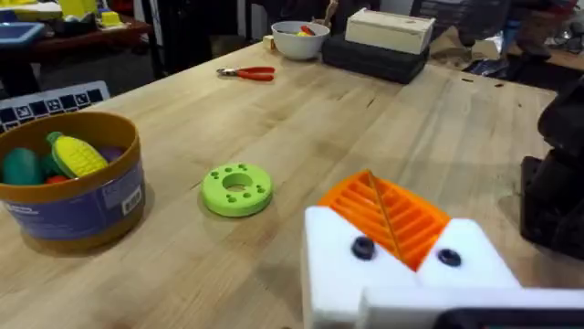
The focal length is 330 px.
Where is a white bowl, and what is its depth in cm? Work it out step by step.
Location: (300, 39)
Endpoints: (274, 40), (324, 40)
Apparent size = 324 - 274 = 50 px
Real size ≈ 12.6 cm
Depth = focal length * real size / apparent size = 330 * 12.6 / 50 = 83.2 cm
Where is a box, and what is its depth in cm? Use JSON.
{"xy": [388, 32], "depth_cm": 77.4}
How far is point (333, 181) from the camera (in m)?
0.465
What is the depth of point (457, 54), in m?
1.477
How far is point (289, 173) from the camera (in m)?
0.473
